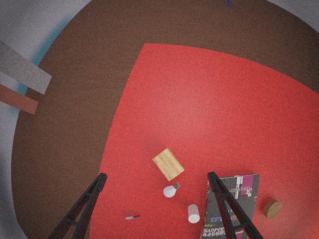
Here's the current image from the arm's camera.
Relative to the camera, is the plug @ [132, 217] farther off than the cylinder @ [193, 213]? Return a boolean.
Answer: true
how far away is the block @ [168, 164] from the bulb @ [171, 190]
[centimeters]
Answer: roughly 5.5 centimeters
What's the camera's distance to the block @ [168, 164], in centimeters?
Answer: Roughly 23.3 centimeters.
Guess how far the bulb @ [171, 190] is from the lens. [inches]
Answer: Maybe 8.9 inches.
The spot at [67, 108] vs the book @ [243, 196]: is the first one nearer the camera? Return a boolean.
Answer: false
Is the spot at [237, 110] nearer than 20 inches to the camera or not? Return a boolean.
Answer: true
